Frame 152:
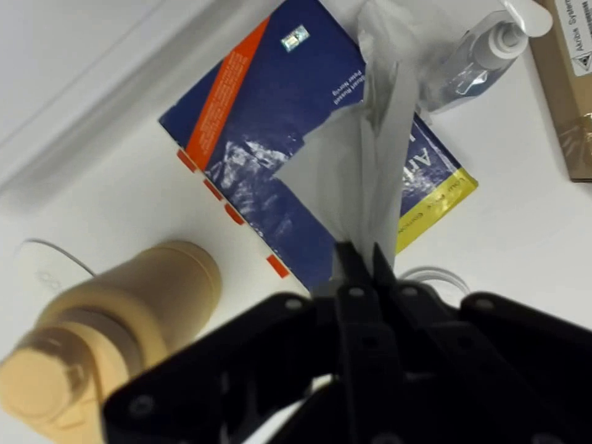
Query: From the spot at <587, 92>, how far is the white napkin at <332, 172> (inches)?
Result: 13.6 inches or so.
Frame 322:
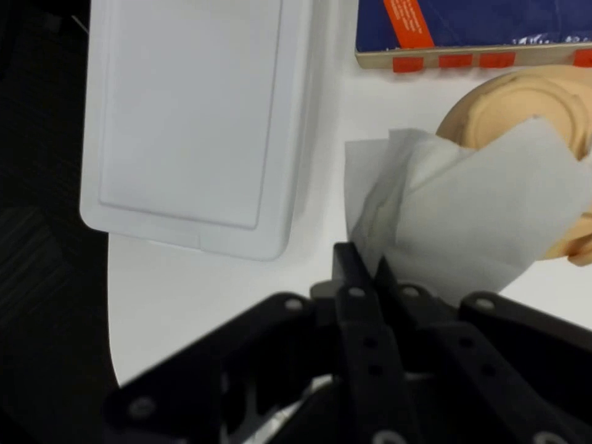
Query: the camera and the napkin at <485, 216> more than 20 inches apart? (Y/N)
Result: N
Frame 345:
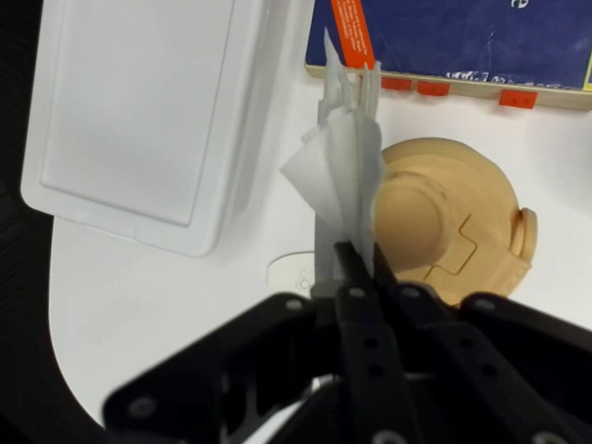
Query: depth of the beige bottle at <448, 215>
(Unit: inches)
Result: Roughly 7.0 inches from the viewpoint.
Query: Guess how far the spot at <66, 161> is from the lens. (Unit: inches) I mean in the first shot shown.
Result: The camera is 18.1 inches from the spot at <66, 161>.
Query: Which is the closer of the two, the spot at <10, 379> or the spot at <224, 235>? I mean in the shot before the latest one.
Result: Going with the spot at <224, 235>.
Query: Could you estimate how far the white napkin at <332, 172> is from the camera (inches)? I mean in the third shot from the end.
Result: About 6.6 inches from the camera.
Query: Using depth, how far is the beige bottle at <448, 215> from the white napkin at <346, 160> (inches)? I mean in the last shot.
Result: Best guess: 1.8 inches.
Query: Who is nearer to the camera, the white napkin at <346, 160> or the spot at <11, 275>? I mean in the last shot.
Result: The white napkin at <346, 160> is nearer the lens.
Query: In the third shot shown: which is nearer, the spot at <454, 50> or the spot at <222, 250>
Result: The spot at <454, 50> is in front.
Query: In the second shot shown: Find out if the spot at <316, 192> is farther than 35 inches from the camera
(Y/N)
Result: N
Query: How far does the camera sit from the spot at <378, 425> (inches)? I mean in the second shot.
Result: 2.9 inches, roughly.
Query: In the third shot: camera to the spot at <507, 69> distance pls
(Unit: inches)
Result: Its depth is about 14.1 inches.
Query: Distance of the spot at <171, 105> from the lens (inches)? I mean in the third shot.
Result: 14.1 inches, roughly.
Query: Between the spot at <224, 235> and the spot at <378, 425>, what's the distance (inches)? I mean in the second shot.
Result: Looks like 11.6 inches.
